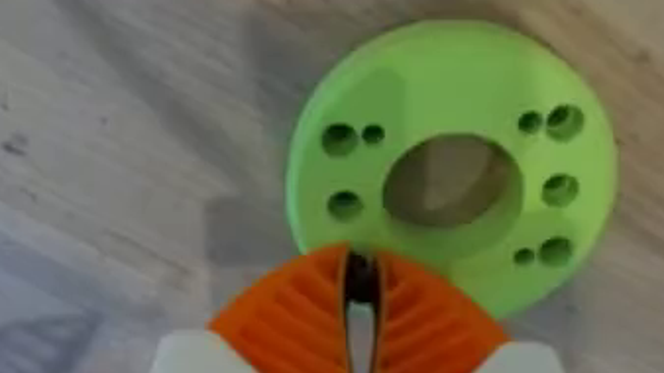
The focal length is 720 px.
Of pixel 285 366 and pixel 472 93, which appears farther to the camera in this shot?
pixel 472 93

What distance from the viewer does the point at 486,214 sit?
20.7cm

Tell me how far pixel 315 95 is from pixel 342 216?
0.035 metres

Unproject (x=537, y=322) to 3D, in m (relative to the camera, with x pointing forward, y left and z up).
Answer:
(0.232, -0.067, -0.045)

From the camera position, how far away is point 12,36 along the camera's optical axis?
19.2 cm

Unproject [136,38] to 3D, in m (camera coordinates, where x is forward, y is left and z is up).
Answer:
(0.192, 0.052, 0.039)

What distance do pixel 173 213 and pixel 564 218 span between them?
0.112 meters

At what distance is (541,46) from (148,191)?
0.118m

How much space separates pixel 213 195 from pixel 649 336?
0.489 feet

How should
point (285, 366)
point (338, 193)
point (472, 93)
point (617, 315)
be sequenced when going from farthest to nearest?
point (617, 315)
point (338, 193)
point (472, 93)
point (285, 366)

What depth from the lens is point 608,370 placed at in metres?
0.240

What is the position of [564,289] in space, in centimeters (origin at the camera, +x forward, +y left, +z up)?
(22.6, -7.4, -3.3)

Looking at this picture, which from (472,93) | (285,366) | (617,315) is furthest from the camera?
(617,315)

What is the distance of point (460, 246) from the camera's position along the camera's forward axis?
205 mm

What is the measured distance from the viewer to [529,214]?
19.2 cm

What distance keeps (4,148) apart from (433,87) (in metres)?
0.122

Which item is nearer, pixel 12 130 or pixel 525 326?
pixel 12 130

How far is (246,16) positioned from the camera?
0.622 feet

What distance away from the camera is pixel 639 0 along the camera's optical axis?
0.188m

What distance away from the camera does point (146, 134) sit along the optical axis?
20.4 cm

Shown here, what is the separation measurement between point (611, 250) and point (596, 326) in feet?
0.095

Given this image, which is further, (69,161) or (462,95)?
(69,161)

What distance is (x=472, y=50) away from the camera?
17.5 centimetres
